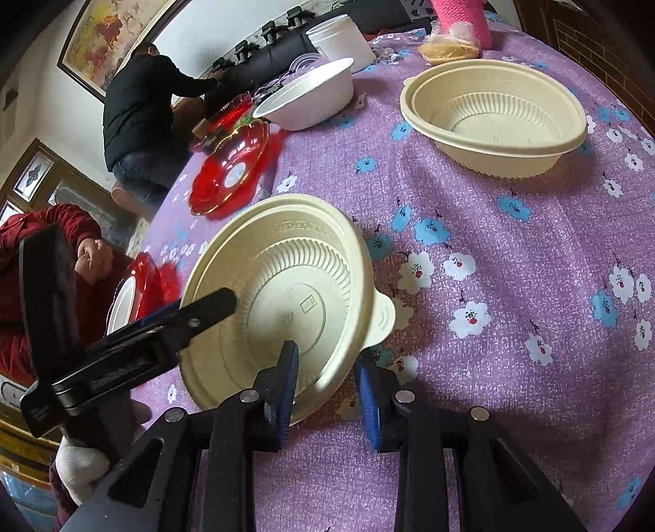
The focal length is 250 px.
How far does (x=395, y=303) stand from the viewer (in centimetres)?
13.8

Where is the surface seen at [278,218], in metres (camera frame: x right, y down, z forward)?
(-0.027, -0.039, 0.151)

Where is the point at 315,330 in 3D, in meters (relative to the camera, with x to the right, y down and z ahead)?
(-0.004, 0.027, 0.139)

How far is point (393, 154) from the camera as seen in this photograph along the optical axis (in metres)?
0.184

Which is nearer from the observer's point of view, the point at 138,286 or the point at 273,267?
the point at 273,267

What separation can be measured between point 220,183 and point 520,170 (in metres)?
0.370

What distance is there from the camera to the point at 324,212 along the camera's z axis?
0.424 feet

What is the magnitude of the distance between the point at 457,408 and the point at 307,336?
0.294 ft

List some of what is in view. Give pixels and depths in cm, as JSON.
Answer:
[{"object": "table", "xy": [307, 169], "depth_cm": 23.8}, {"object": "cream ribbed bowl", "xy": [283, 298], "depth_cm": 15.8}, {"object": "red gold-rimmed plate", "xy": [233, 168], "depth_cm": 33.5}, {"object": "white bowl", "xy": [308, 99], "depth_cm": 20.8}]

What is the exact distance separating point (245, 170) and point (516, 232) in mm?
320

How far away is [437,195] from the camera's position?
0.149m

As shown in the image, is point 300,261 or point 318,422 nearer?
point 318,422

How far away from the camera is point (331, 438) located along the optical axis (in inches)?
4.81

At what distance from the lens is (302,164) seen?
0.806 feet

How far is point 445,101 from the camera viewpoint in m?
0.153

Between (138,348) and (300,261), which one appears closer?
(138,348)

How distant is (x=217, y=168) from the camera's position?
0.344m
